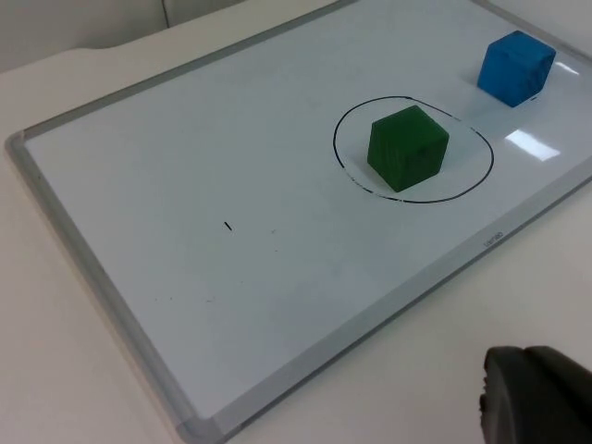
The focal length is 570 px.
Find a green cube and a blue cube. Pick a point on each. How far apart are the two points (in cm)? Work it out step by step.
Green cube: at (406, 149), depth ≈ 48.4 cm
Blue cube: at (515, 67), depth ≈ 56.7 cm
Gap across the image ≈ 15.3 cm
Depth gap = 56.7 - 48.4 = 8.3 cm
Straight-line distance = √(gap across the image² + depth gap²) = √(15.3² + 8.3²) = 17.4 cm
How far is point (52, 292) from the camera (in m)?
0.459
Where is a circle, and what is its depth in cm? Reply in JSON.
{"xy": [415, 201], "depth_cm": 51.3}
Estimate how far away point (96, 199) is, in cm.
52.3
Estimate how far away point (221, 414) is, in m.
0.390
